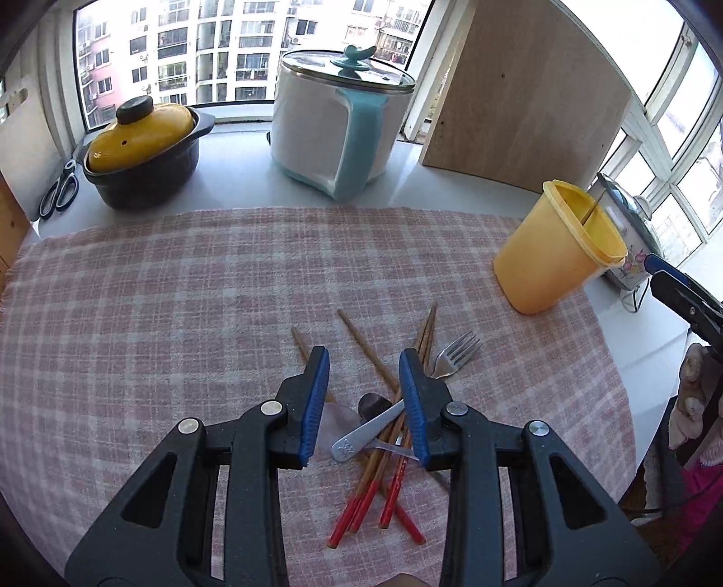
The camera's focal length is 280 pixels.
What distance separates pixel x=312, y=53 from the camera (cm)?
26.5 centimeters from the camera.
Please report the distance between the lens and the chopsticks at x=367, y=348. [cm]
It's 23.8 centimeters away.
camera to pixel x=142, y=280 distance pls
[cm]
I'd estimate 21.0 centimeters.
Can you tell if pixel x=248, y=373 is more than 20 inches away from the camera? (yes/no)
No
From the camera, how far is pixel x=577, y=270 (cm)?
Depth: 22.1 centimeters.
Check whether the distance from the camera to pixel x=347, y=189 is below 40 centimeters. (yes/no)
Yes
